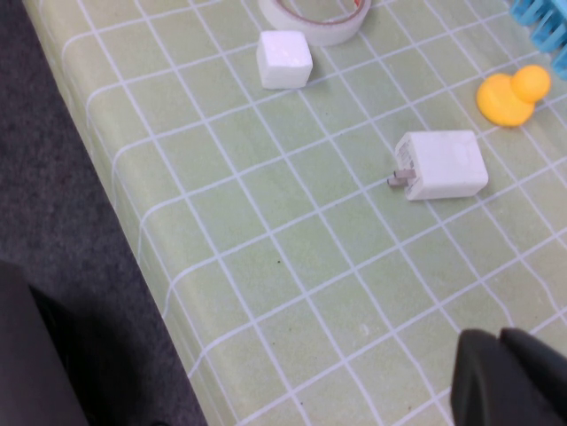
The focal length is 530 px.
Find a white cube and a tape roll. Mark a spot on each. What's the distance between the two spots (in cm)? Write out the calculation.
White cube: pixel (282, 53), depth: about 38.2 cm
Tape roll: pixel (337, 31), depth: about 41.9 cm
Difference across the image: about 5.2 cm
Depth difference = 41.9 - 38.2 = 3.7 cm
Total distance = sqrt(difference across the image^2 + depth difference^2) = sqrt(5.2^2 + 3.7^2) = 6.4 cm
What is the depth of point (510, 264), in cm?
38.4
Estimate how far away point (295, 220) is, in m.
0.361
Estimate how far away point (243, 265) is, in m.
0.340
